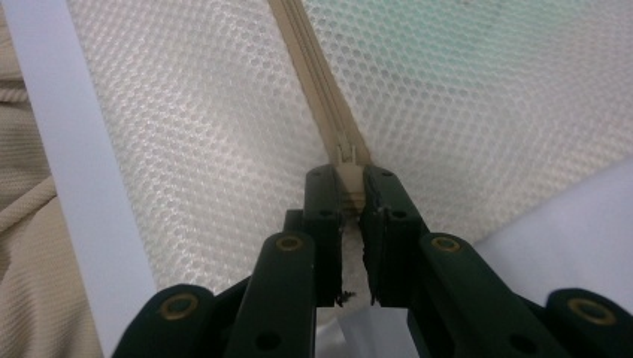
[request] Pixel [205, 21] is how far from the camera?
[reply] roughly 0.139 m
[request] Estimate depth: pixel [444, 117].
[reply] roughly 0.132 m
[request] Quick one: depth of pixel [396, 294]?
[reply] roughly 0.077 m
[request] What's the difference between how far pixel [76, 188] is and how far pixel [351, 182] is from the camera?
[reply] roughly 0.032 m
